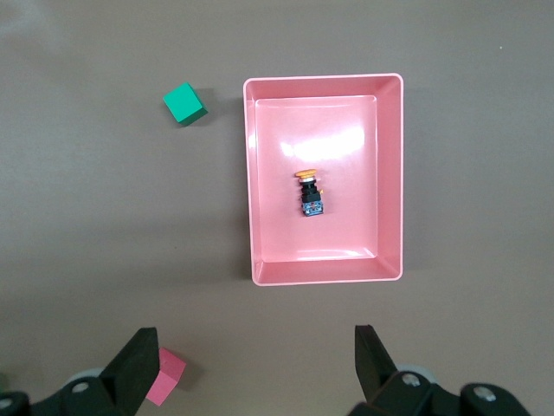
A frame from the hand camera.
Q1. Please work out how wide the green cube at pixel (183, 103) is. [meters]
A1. 0.050 m or so.

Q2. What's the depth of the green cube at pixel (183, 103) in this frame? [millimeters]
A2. I'd say 548 mm.

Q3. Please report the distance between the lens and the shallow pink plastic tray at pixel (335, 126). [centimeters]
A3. It's 60.1 cm away.

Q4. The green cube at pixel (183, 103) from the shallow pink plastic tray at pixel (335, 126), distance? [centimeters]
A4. Estimated: 26.4 cm.

